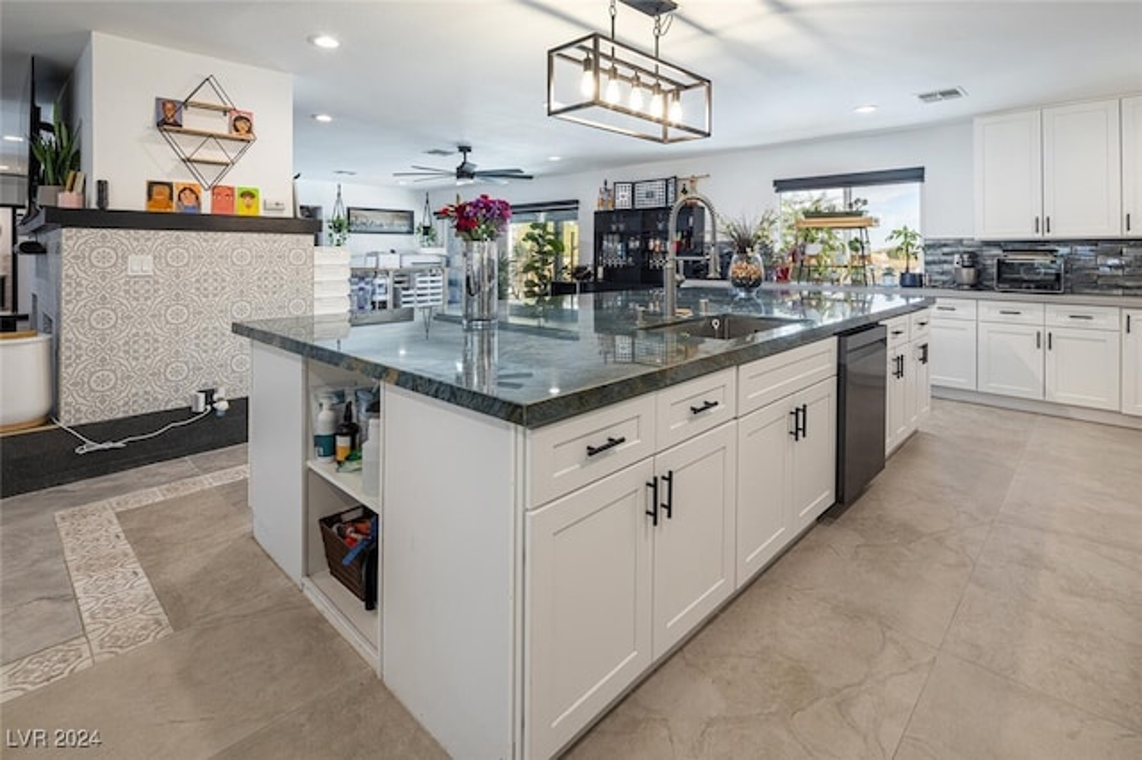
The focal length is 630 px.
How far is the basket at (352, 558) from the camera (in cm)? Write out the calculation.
Endpoints: (366, 508), (366, 609)
True size ≈ 31.7 cm
Apparent size = 609 − 508 = 101 px
Depth = focal length × true size / apparent size = 630 × 31.7 / 101 = 197.7 cm
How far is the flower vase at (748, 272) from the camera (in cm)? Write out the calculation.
Endpoints: (746, 247), (746, 297)
True size ≈ 27.9 cm
Apparent size = 297 − 247 = 50 px
Depth = focal length × true size / apparent size = 630 × 27.9 / 50 = 351.5 cm
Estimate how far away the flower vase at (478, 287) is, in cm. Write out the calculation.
Endpoints: (481, 240), (481, 325)
True size ≈ 30.9 cm
Apparent size = 325 − 240 = 85 px
Depth = focal length × true size / apparent size = 630 × 30.9 / 85 = 229.0 cm
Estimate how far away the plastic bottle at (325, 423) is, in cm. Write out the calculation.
Endpoints: (327, 394), (322, 458)
True size ≈ 20.7 cm
Apparent size = √((327 − 322)² + (458 − 394)²) = 64 px
Depth = focal length × true size / apparent size = 630 × 20.7 / 64 = 203.8 cm
